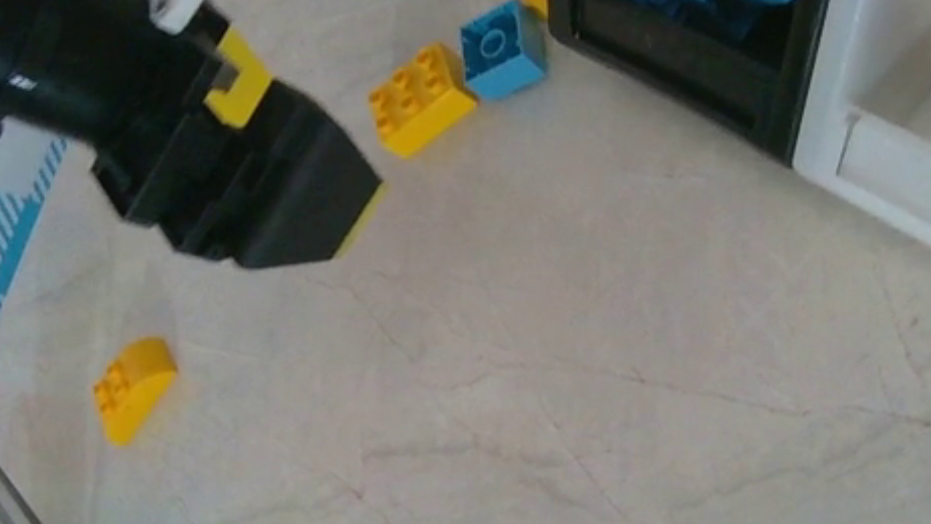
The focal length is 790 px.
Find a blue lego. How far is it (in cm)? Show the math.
Position in the image: (502, 43)
Endpoints: (484, 16), (521, 90)
Size in pixels = sqrt((521 - 484)^2 + (90 - 16)^2) = 83 px
Real size ≈ 3.9 cm
Depth = focal length * real size / size in pixels = 790 * 3.9 / 83 = 37.1 cm
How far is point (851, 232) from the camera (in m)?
0.265
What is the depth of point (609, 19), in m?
0.293
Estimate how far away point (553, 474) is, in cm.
31.0
